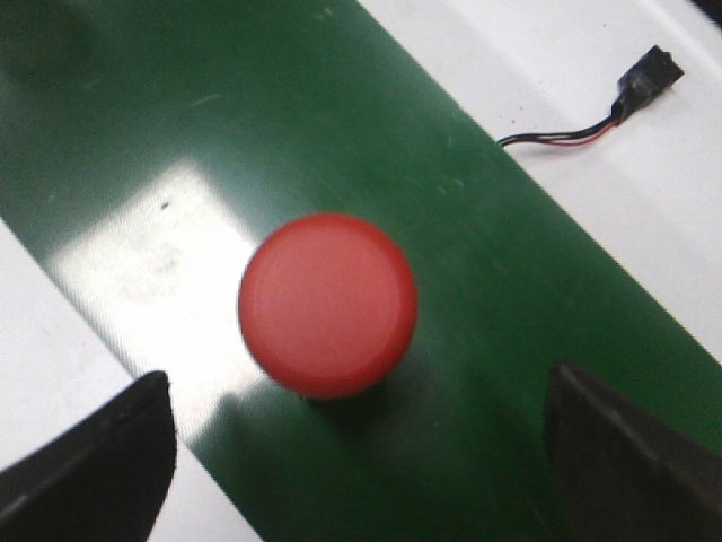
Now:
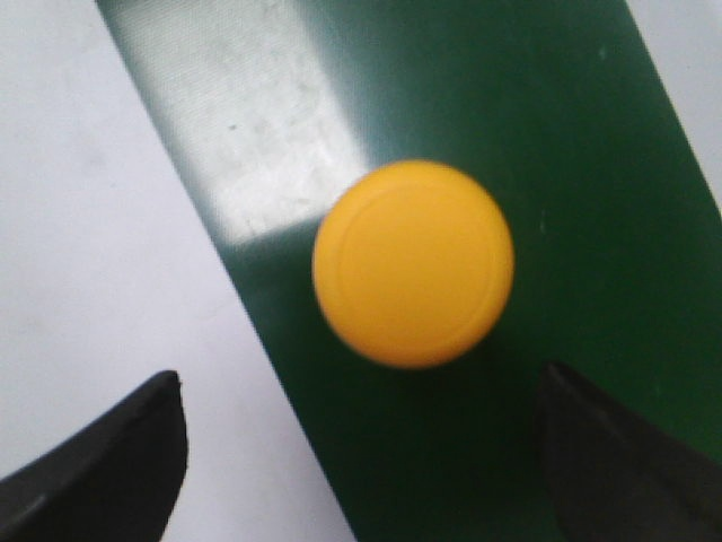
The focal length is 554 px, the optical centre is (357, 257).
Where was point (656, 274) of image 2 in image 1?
[705, 444]
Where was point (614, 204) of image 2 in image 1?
[642, 389]
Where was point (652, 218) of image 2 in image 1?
[679, 392]
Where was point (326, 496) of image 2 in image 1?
out of view
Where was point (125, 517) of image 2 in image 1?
on the gripper
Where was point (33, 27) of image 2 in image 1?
[30, 356]
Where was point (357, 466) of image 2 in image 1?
out of view
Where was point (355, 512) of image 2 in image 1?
out of view
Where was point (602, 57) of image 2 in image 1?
[578, 264]
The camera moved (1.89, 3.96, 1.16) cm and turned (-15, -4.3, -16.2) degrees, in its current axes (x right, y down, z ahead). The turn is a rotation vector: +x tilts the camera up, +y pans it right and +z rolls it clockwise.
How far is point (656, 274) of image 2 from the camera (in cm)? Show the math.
Same point in image 1: (705, 444)
Lens distortion: small
Without the rotation = (705, 444) rotated by (15, 4.3, 16.2) degrees = (691, 390)
Shift in y = 390 - 274 = 116 px
Pixels from centre = 390 - 257 = 133 px
Depth = (focal length × move down - pixels from centre × move ahead) / shift = (554 × 3.96 - 133 × 1.16) / 116 = (2193.84 - 154.28) / 116 = 2039.56 / 116 = 17.6 cm
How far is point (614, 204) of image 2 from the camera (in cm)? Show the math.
Same point in image 1: (642, 389)
Lens distortion: small
Without the rotation = (642, 389) rotated by (15, 4.3, 16.2) degrees = (653, 325)
Shift in y = 325 - 204 = 121 px
Pixels from centre = 325 - 257 = 68 px
Depth = (focal length × move down - pixels from centre × move ahead) / shift = (554 × 3.96 - 68 × 1.16) / 121 = (2193.84 - 78.88) / 121 = 2114.96 / 121 = 17.5 cm
